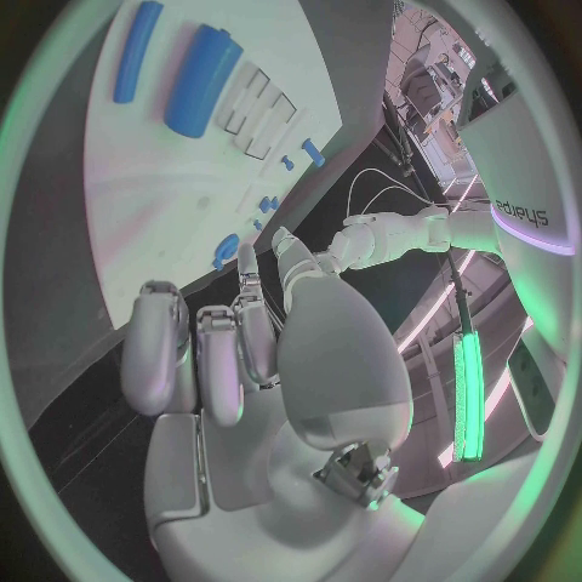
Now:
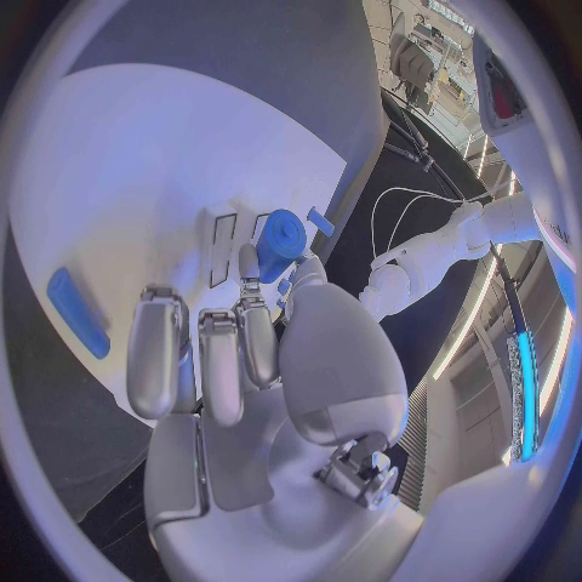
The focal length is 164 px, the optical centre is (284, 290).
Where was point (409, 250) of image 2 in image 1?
[378, 219]
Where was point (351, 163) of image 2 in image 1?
[345, 129]
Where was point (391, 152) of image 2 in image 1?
[378, 148]
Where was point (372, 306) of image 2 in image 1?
[339, 250]
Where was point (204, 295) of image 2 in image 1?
[217, 140]
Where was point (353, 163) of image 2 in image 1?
[346, 131]
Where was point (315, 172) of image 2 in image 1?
[320, 111]
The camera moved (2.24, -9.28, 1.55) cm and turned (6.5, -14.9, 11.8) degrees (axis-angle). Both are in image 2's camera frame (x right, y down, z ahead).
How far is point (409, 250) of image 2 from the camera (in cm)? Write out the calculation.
In image 1: (378, 219)
Lens distortion: too large to triangulate
Depth by eye ≈ 29.0 cm
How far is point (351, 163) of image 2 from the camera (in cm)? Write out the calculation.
In image 1: (345, 129)
Lens distortion: too large to triangulate
Depth by eye ≈ 28.1 cm
